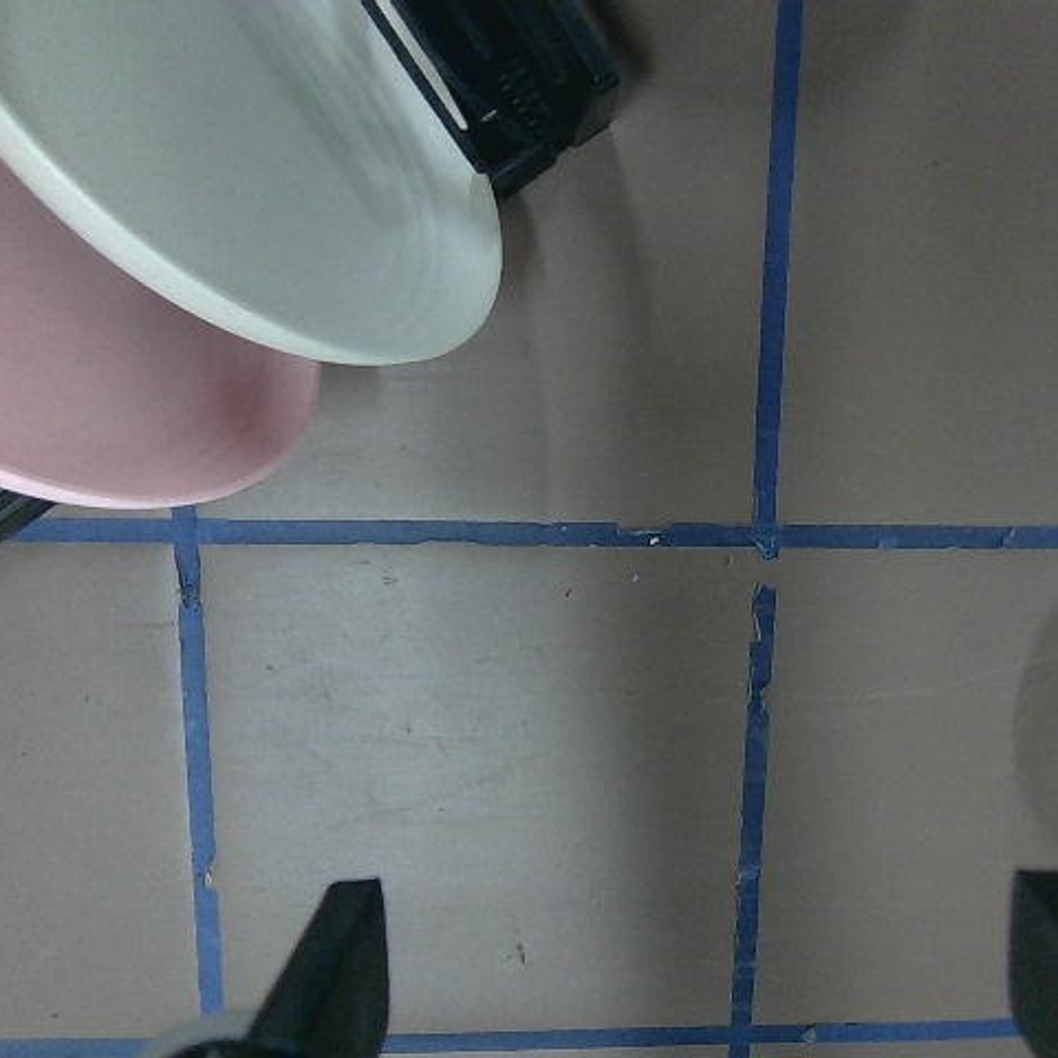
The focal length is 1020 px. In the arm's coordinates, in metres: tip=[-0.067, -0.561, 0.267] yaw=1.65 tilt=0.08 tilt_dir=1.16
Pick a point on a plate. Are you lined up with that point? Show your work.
Plate: at (243, 153)
Going straight down, the gripper lands at: (596, 571)
Error right in the picture: about -0.108 m
Error up in the picture: about 0.149 m
Picture right, in the arm's axes = (cos(yaw), sin(yaw)) = (cos(1.65), sin(1.65)) = (-0.079, 0.997)
Picture up, in the arm's axes = (-sin(yaw), cos(yaw)) = (-0.997, -0.079)
Move = error right * picture right + error up * picture up = -0.108 * (-0.079, 0.997) + 0.149 * (-0.997, -0.079) = (-0.140, -0.119) m
Target = tip + move = (-0.067, -0.561) + (-0.140, -0.119) = (-0.207, -0.680) m
Distance to move = sqrt((-0.140)^2 + (-0.119)^2) = 0.184 m
Lined up (within 0.02 m)? 0.184 >= 0.02, so no
